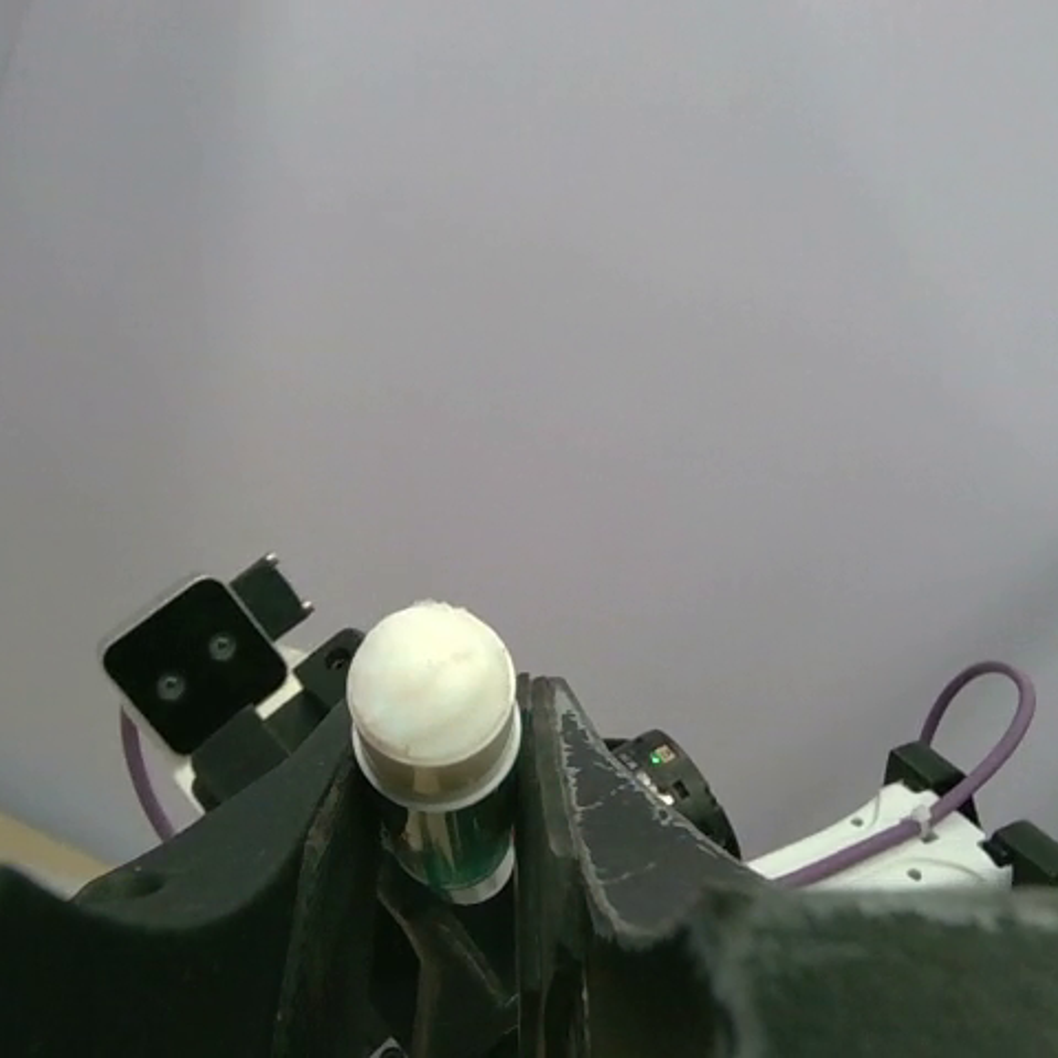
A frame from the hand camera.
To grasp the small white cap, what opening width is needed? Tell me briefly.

About 0.7 inches, judging by the image.

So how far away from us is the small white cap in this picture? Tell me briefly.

4.1 inches from the camera.

